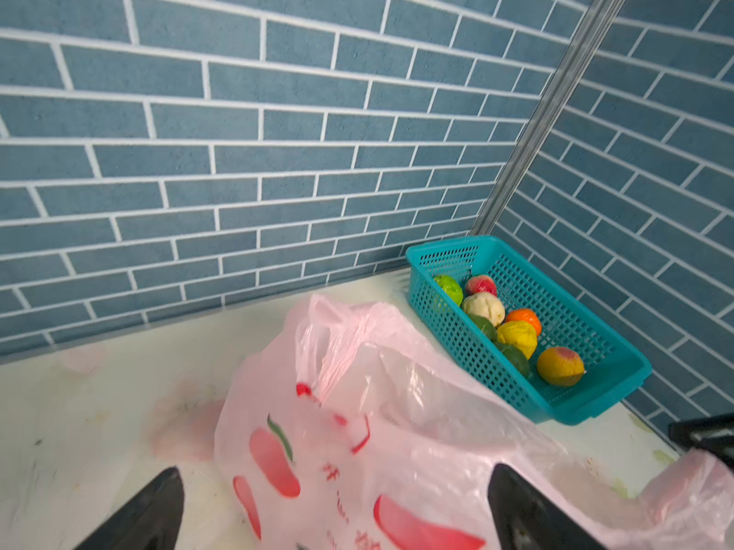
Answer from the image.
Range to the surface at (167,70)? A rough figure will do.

around 31 cm

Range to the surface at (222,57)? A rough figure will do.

around 33 cm

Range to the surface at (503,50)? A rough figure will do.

around 55 cm

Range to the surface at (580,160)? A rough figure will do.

around 67 cm

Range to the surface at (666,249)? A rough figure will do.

around 58 cm

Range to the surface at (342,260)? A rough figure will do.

around 64 cm

